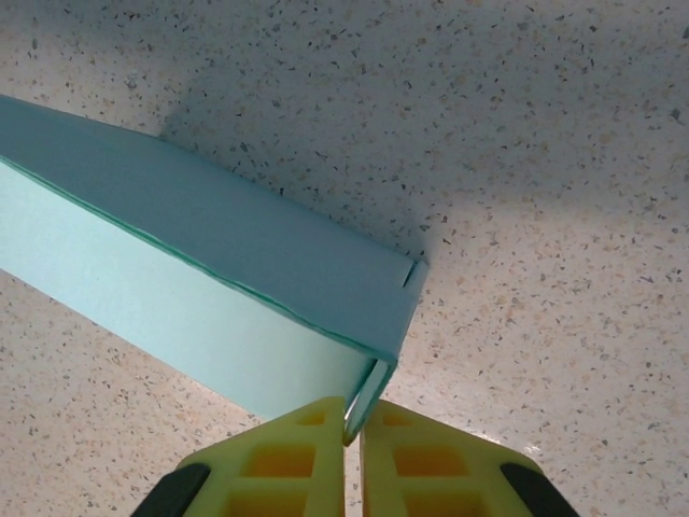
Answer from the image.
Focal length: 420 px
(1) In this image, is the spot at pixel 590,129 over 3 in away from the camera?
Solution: Yes
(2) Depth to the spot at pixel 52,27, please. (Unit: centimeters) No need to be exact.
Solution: 23
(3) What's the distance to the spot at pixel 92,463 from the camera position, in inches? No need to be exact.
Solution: 10
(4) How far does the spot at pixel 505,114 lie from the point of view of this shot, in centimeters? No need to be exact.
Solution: 18
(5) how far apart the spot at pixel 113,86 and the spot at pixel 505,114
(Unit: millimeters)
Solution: 199
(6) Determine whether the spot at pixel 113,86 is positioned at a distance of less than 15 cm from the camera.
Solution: No
